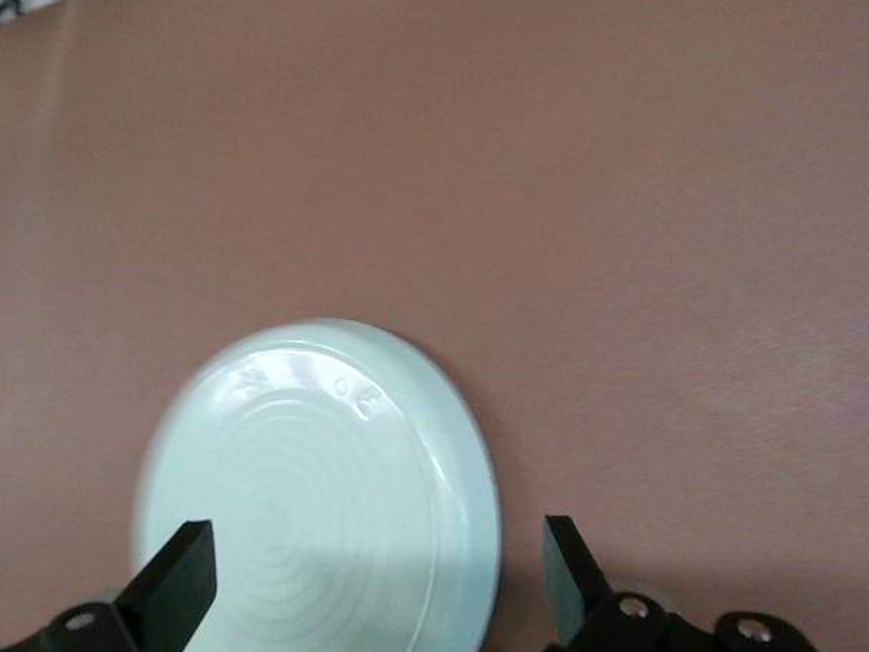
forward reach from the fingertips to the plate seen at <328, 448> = 67 mm
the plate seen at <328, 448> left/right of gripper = Left
